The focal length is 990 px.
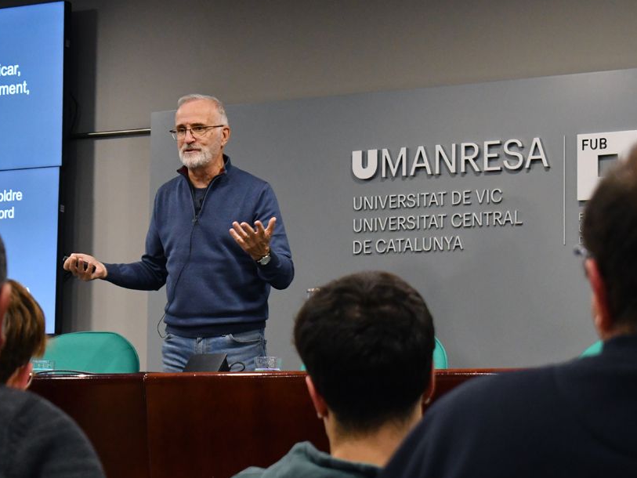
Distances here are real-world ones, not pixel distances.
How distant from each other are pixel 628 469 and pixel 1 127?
5594 millimetres

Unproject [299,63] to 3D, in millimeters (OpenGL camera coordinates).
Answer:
(-110, 1018, -5769)

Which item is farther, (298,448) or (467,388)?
(298,448)

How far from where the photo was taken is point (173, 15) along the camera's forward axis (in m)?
6.02

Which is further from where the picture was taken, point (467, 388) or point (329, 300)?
point (329, 300)

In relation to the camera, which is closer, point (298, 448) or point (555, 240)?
point (298, 448)

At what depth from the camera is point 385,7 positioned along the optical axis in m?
5.66

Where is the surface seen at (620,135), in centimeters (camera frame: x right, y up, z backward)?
(151, 52, -507)

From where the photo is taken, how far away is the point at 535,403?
959 millimetres

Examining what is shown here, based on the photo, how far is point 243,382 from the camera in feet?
7.97

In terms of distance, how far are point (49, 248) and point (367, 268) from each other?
189 cm

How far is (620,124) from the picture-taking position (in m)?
5.10

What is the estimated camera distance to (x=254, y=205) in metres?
4.23

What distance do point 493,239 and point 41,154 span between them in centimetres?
272

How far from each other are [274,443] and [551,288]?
303 cm

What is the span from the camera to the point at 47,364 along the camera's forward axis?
354 cm

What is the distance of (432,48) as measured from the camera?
5.55 metres

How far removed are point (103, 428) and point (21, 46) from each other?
4035 mm

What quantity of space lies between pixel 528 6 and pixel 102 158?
8.66ft

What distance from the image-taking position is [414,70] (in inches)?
219

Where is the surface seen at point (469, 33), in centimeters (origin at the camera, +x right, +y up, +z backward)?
(83, 113, -550)

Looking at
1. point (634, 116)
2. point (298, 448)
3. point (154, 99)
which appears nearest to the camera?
point (298, 448)

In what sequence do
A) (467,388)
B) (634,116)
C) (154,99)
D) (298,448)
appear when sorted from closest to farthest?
(467,388)
(298,448)
(634,116)
(154,99)
